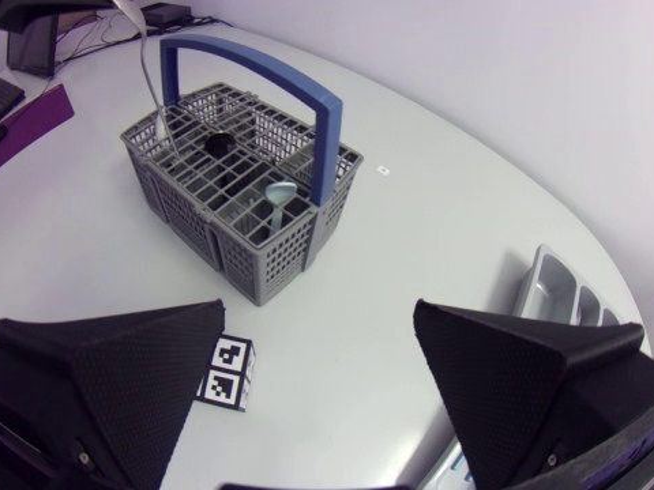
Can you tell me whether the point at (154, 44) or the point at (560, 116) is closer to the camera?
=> the point at (560, 116)
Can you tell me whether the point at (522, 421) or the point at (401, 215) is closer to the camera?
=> the point at (522, 421)
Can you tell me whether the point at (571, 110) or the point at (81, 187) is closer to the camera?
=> the point at (81, 187)
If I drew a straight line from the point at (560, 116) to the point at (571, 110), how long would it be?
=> approx. 1.1 in
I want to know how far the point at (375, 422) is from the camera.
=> approx. 10.5 in
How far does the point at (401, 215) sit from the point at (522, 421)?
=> approx. 15.1 in
